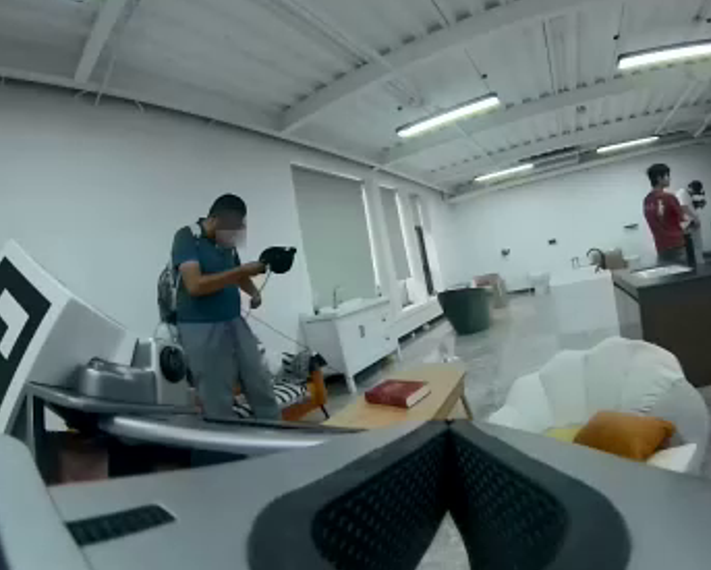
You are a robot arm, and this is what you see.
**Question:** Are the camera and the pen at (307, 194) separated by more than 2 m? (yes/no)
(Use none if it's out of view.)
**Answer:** none

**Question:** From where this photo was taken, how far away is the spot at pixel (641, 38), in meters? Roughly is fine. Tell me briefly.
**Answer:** 1.7 m from the camera.

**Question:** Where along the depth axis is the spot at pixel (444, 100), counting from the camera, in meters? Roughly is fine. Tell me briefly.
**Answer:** Close to 3.2 m.

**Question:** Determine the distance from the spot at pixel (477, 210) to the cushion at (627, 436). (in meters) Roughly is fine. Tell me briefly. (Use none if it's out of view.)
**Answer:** Around 5.5 m.

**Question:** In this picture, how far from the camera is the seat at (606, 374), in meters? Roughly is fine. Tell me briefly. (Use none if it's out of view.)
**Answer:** Approximately 1.0 m.

